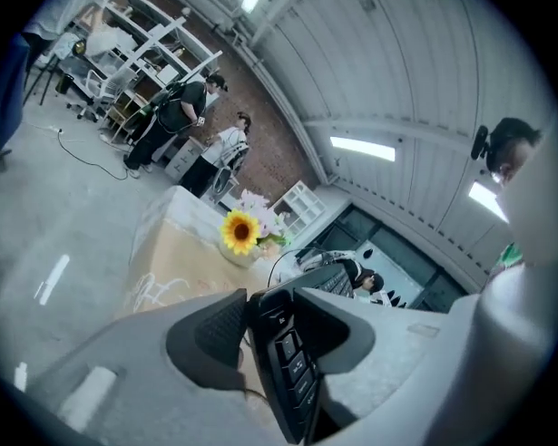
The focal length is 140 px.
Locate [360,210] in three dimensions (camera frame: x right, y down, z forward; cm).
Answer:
(213.7, -31.1, 330.7)

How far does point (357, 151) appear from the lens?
7.498 ft

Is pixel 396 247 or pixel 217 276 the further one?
pixel 396 247

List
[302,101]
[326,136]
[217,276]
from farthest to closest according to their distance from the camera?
[326,136]
[302,101]
[217,276]

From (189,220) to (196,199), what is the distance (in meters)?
0.155

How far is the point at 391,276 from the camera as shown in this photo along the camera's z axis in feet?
7.554

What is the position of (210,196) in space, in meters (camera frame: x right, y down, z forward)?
(-1.345, -0.523, 2.463)

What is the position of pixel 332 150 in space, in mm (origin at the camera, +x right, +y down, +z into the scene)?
(1265, -1697, 2870)

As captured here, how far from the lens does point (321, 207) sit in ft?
10.901

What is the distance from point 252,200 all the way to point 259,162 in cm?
293.6

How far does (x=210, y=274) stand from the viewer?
0.249 meters

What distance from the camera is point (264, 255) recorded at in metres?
0.376

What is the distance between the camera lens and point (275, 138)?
278.8 centimetres

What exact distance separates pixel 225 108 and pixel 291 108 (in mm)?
1291

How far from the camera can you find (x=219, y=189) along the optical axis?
2033 millimetres

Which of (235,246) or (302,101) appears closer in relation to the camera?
(235,246)

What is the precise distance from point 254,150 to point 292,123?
1011mm

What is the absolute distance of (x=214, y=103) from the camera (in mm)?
1899

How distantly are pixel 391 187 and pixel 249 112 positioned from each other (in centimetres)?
317.0

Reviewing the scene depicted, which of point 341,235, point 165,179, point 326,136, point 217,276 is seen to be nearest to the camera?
point 217,276

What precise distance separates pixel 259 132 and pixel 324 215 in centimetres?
248.9

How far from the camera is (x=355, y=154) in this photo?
240.7 cm

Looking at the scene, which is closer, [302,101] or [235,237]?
[235,237]
